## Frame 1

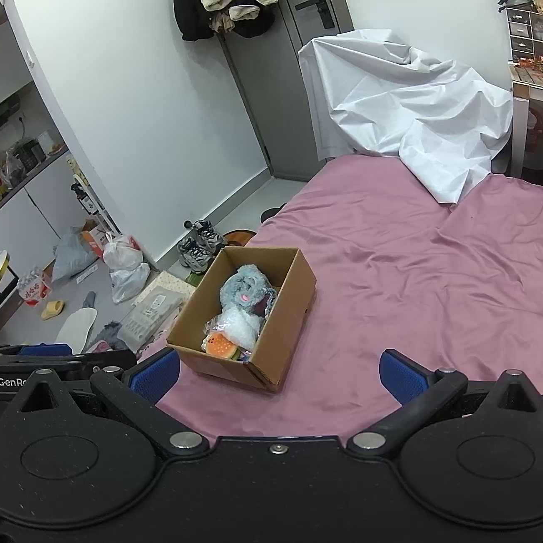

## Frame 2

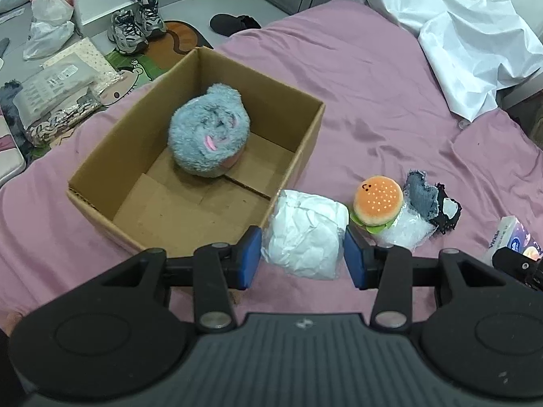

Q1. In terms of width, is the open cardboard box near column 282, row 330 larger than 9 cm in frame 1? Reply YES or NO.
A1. YES

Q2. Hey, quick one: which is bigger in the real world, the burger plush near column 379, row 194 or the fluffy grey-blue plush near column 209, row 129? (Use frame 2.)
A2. the fluffy grey-blue plush

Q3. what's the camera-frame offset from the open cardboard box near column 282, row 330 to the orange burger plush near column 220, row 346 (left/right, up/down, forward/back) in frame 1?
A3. left: 8.7 cm; down: 2.7 cm; forward: 2.2 cm

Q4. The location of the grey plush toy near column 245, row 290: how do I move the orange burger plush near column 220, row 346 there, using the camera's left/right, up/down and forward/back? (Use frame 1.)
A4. right: 3.1 cm; up: 7.5 cm; forward: 5.2 cm

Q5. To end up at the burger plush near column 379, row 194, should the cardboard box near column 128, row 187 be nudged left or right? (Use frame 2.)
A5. right

